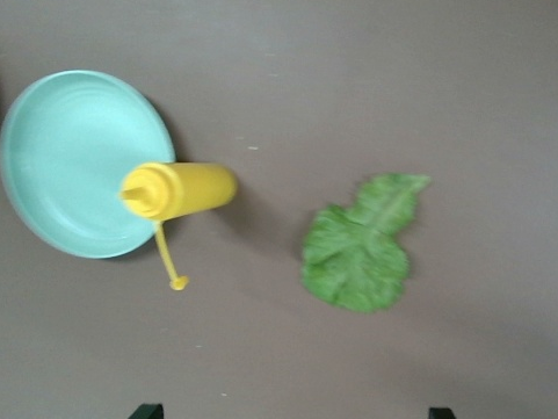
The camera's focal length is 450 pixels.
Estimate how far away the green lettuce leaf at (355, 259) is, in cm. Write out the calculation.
Real span ≈ 14.4 cm
Edge pixels: (344, 307), (374, 177)
Apparent span = √((374 - 344)² + (307 - 177)²) = 133 px
Depth = focal length × real span / apparent span = 450 × 14.4 / 133 = 48.7 cm
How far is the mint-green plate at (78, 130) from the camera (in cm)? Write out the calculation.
Real span ≈ 20.0 cm
Edge pixels: (58, 249), (107, 75)
Apparent span = √((107 - 58)² + (249 - 75)²) = 181 px
Depth = focal length × real span / apparent span = 450 × 20.0 / 181 = 49.7 cm
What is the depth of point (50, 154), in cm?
50.3
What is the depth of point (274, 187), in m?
0.484
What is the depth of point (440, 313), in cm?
48.9
